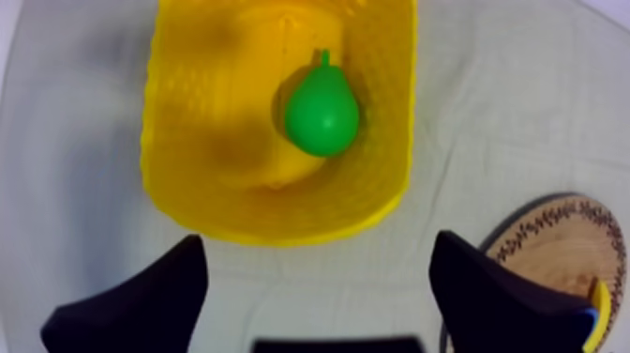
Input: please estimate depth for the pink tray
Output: pink tray not visible
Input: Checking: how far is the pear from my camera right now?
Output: 28.8 cm
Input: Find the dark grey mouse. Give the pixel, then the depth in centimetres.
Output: not visible
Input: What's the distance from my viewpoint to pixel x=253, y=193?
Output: 33.5 cm
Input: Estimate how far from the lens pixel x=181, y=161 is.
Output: 27.1 cm
